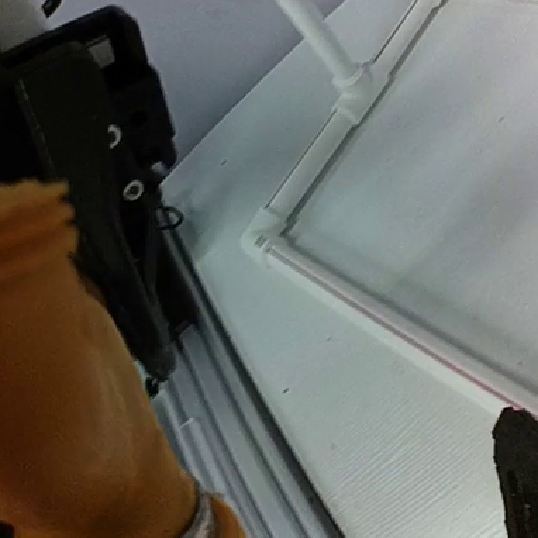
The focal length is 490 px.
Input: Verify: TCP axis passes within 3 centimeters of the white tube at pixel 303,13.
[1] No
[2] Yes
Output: 1
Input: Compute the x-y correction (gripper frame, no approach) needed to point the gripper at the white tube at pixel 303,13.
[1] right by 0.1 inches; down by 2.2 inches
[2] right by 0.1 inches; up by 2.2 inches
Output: 2
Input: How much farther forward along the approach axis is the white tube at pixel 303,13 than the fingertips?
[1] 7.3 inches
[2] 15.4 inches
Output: 2
